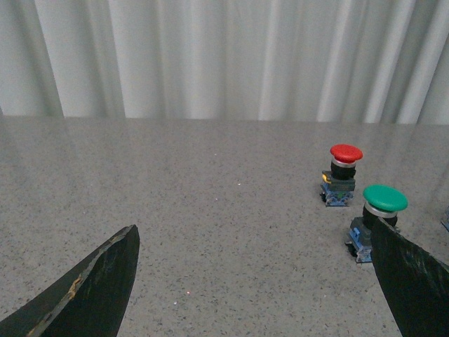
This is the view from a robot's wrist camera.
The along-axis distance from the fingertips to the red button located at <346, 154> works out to 23 centimeters.
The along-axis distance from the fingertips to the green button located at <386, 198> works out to 14 centimeters.
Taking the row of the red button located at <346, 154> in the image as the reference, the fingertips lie below it.
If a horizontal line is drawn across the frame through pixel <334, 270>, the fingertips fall above it.
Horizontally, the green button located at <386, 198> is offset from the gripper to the right.
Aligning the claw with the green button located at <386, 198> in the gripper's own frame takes 14 centimeters to the right and 8 centimeters down.
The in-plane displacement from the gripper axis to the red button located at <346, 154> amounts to 14 centimeters to the right and 8 centimeters down.
